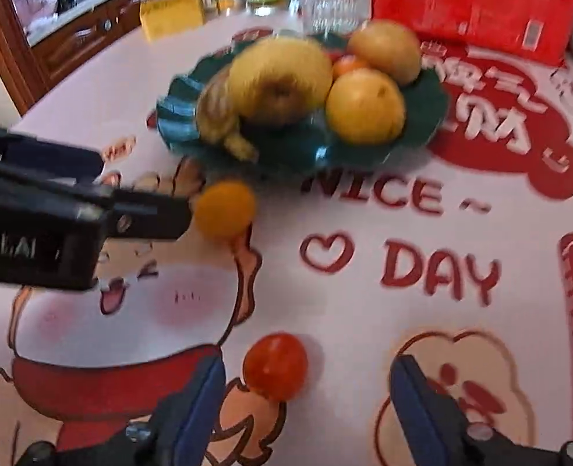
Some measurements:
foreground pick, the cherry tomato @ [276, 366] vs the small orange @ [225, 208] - the cherry tomato
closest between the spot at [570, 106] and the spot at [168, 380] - the spot at [168, 380]
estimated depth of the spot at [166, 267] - 20.2 cm
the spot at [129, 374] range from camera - 16.2 cm
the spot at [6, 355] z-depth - 17.3 cm
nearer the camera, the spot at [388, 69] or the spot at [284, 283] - the spot at [284, 283]
